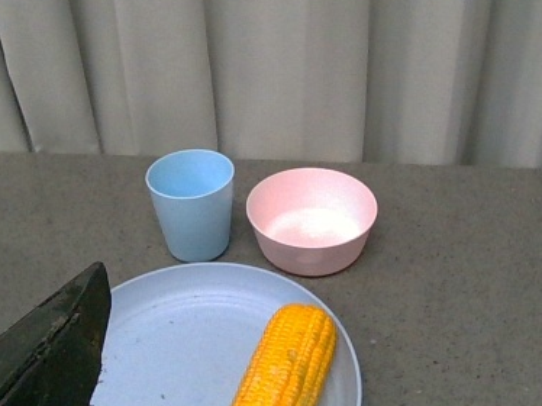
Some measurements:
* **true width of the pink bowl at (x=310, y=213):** 0.114 m
